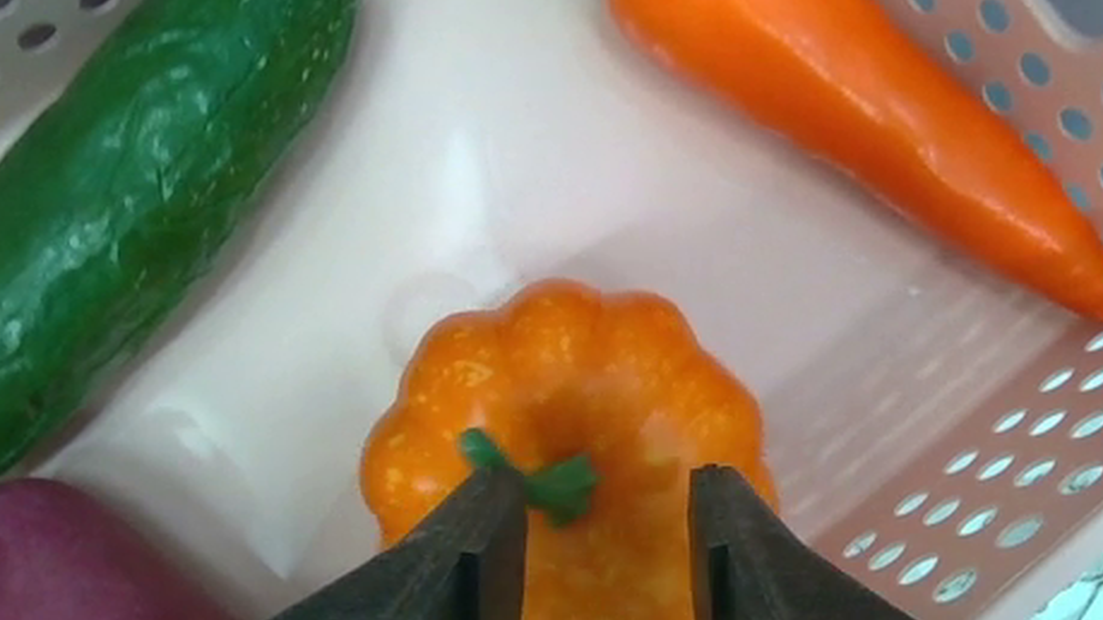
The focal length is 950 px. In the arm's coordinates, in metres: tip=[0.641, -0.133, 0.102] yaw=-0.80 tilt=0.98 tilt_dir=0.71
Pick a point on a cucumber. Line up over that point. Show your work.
Cucumber: at (109, 241)
Going straight down, the gripper lands at: (603, 489)
Offset right in the picture ≈ -0.092 m
Offset up in the picture ≈ 0.046 m
Picture right, in the arm's axes = (cos(yaw), sin(yaw)) = (cos(-0.80), sin(-0.80)) = (0.697, -0.717)
Picture up, in the arm's axes = (-sin(yaw), cos(yaw)) = (0.717, 0.697)
Move = offset right × picture right + offset up × picture up = -0.092 × (0.697, -0.717) + 0.046 × (0.717, 0.697) = (-0.031, 0.098) m
Goal = tip + move = (0.641, -0.133) + (-0.031, 0.098) = (0.610, -0.035) m
Distance to move = √((-0.031)² + 0.098²) = 0.103 m
Lined up already (within 0.02 m)? 0.103 ≥ 0.02, so no
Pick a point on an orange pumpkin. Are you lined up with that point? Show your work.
Orange pumpkin: at (568, 385)
Going straight down, the gripper lands at: (603, 489)
Offset right in the picture ≈ -0.007 m
Offset up in the picture ≈ 0.018 m
Picture right, in the arm's axes = (cos(yaw), sin(yaw)) = (cos(-0.80), sin(-0.80)) = (0.697, -0.717)
Picture up, in the arm's axes = (-sin(yaw), cos(yaw)) = (0.717, 0.697)
Move = offset right × picture right + offset up × picture up = -0.007 × (0.697, -0.717) + 0.018 × (0.717, 0.697) = (0.008, 0.018) m
Goal = tip + move = (0.641, -0.133) + (0.008, 0.018) = (0.649, -0.115) m
Distance to move = √(0.008² + 0.018²) = 0.01970 m
Lined up (within 0.02 m)? 0.01970 < 0.02, so yes
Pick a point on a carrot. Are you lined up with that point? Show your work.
Carrot: at (832, 37)
Going straight down, the gripper lands at: (603, 489)
Offset right in the picture ≈ 0.050 m
Offset up in the picture ≈ 0.095 m
Picture right, in the arm's axes = (cos(yaw), sin(yaw)) = (cos(-0.80), sin(-0.80)) = (0.697, -0.717)
Picture up, in the arm's axes = (-sin(yaw), cos(yaw)) = (0.717, 0.697)
Move = offset right × picture right + offset up × picture up = 0.050 × (0.697, -0.717) + 0.095 × (0.717, 0.697) = (0.103, 0.030) m
Goal = tip + move = (0.641, -0.133) + (0.103, 0.030) = (0.744, -0.103) m
Distance to move = √(0.103² + 0.030²) = 0.107 m
Lined up (within 0.02 m)? 0.107 ≥ 0.02, so no
